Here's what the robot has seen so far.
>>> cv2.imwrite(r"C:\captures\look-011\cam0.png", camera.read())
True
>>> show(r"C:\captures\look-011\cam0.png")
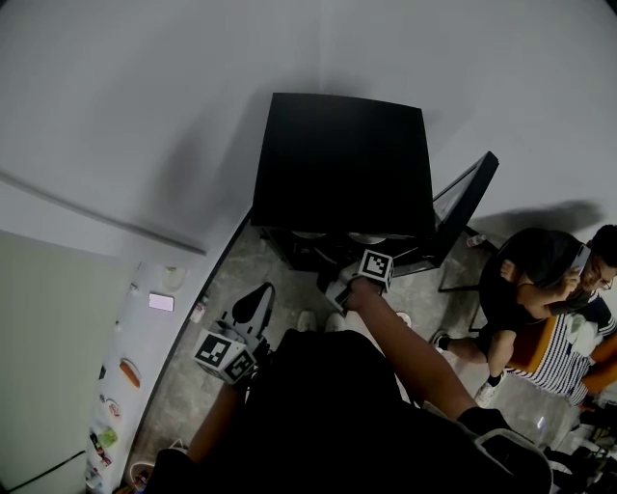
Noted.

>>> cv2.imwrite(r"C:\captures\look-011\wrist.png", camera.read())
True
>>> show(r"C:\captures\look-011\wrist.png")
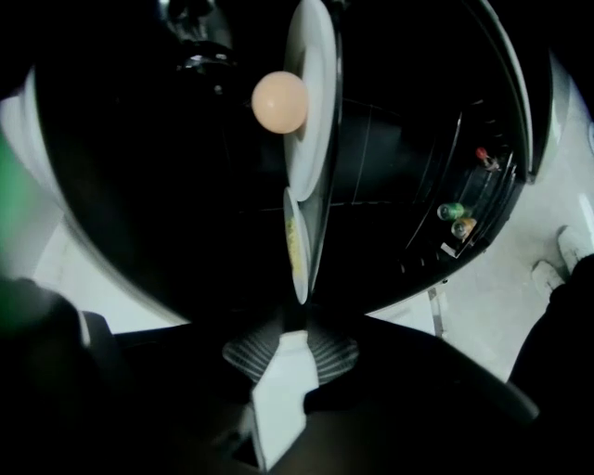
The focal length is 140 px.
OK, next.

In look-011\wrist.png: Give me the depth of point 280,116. 0.08 metres
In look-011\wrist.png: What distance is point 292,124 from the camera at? 0.08 metres
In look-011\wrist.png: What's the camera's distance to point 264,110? 0.07 metres
